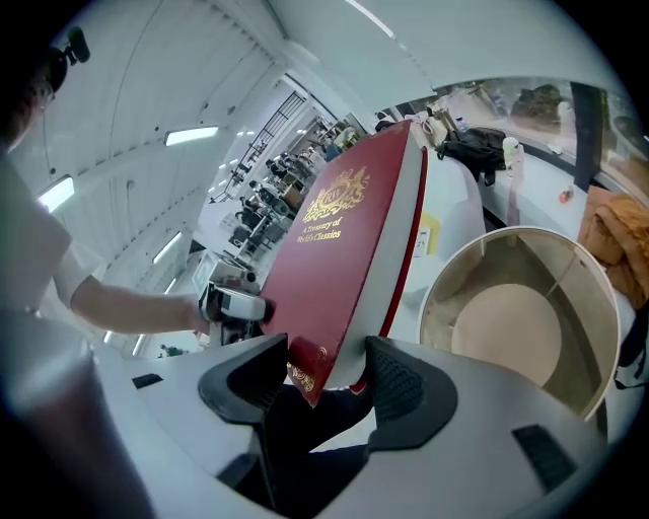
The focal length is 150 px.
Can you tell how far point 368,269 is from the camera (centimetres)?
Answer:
Point 368,269 sits about 9cm away.
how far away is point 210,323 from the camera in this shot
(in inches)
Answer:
Roughly 8in from the viewpoint.
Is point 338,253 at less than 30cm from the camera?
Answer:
yes
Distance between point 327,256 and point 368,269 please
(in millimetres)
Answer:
It's about 35mm.
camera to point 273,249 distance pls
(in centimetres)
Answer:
Roughly 442cm.
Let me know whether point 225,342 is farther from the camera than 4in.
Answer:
yes
